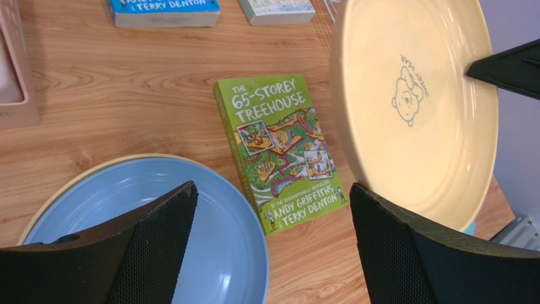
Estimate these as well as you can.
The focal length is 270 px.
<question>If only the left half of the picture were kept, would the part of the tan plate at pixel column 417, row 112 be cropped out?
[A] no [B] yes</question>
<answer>[B]</answer>
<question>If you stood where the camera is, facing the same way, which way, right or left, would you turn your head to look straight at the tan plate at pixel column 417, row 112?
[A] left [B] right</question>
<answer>[B]</answer>
